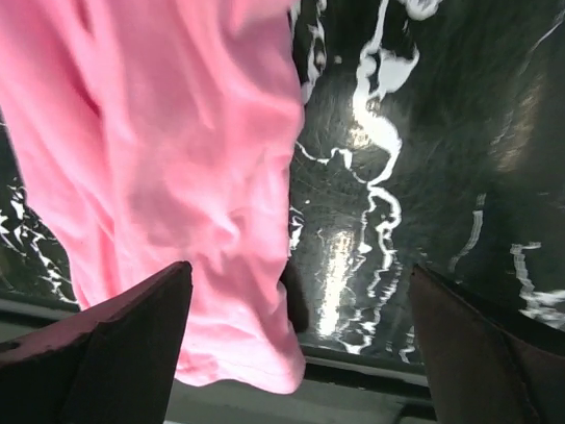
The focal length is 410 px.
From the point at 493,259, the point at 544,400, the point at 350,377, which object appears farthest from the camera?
the point at 350,377

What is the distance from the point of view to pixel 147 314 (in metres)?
0.11

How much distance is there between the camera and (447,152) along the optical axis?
184 mm

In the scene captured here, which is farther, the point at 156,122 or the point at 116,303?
the point at 156,122

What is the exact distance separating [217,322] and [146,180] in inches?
3.56

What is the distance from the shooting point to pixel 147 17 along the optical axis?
15.4cm

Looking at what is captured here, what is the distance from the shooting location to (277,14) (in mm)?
155

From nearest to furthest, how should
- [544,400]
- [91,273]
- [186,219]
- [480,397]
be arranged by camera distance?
[544,400] → [480,397] → [186,219] → [91,273]

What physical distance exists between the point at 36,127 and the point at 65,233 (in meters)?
0.06

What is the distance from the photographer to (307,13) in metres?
0.16

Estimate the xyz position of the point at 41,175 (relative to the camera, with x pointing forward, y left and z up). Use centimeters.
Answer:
(20.6, 11.9, 1.8)

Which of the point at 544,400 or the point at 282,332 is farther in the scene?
the point at 282,332

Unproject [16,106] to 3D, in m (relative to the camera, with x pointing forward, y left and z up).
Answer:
(0.188, 0.119, 0.047)

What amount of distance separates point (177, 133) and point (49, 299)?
219 millimetres

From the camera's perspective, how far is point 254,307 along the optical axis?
22.6cm

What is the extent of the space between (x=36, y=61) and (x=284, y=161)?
110mm

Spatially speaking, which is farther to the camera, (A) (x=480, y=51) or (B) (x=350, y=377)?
(B) (x=350, y=377)

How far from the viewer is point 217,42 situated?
0.16 m

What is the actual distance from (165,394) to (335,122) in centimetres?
12.9

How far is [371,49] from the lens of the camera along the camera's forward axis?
0.537ft

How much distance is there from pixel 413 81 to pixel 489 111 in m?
0.04

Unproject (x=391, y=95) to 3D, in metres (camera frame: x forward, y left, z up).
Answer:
(0.173, -0.047, 0.050)

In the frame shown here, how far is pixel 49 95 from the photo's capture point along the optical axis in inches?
6.92
